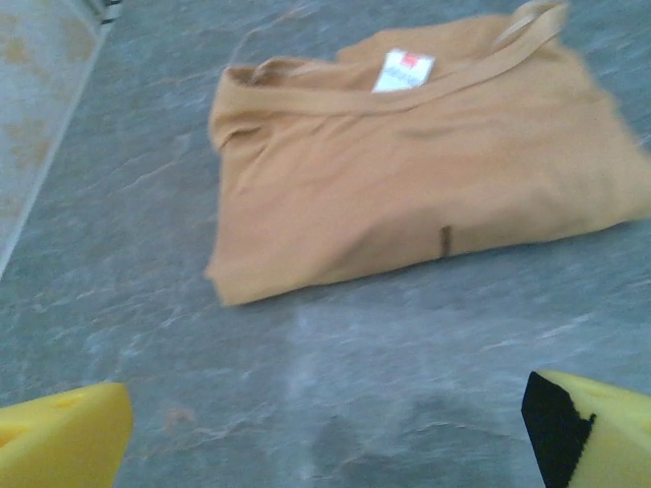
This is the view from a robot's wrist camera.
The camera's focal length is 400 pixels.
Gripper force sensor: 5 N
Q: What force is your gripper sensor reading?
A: My gripper force sensor reads 5 N.
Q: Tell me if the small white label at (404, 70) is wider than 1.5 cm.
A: Yes
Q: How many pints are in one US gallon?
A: 8 US pints
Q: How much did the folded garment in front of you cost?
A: Can't tell from the photo.
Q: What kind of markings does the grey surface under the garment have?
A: Pale, marble-like veins
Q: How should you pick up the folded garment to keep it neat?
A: Grip it gently, keeping the folds together.
